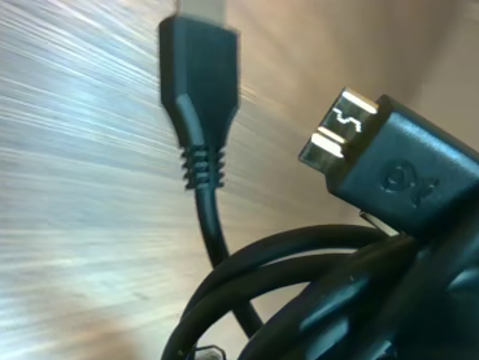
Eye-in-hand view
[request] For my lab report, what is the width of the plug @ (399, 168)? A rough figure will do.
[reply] About 2 cm.
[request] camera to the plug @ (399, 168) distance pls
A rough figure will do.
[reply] About 8 cm.
